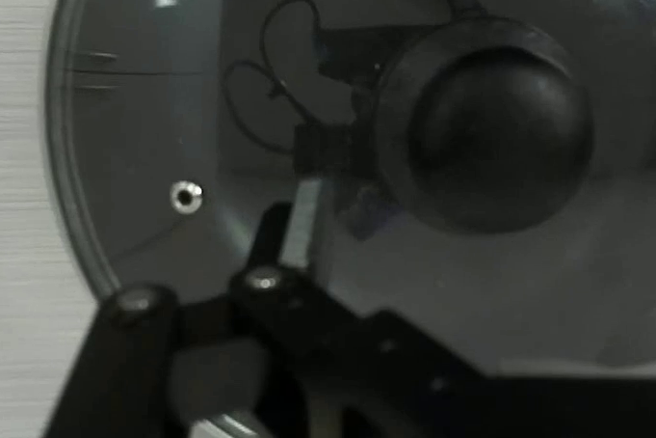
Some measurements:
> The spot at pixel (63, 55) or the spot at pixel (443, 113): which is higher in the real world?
The spot at pixel (443, 113)
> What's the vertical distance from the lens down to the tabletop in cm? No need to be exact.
Approx. 33 cm
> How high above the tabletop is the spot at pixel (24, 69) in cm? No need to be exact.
Approx. 0 cm
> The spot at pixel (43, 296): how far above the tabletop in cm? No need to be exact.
Approx. 0 cm
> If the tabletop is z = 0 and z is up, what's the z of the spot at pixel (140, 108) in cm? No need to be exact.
Approx. 10 cm
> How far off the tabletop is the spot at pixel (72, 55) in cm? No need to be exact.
Approx. 11 cm
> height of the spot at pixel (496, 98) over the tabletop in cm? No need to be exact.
Approx. 15 cm
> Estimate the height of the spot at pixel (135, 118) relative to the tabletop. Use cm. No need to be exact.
Approx. 10 cm
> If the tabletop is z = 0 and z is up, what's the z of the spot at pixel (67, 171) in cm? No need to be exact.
Approx. 11 cm
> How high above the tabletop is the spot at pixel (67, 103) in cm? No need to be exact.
Approx. 11 cm
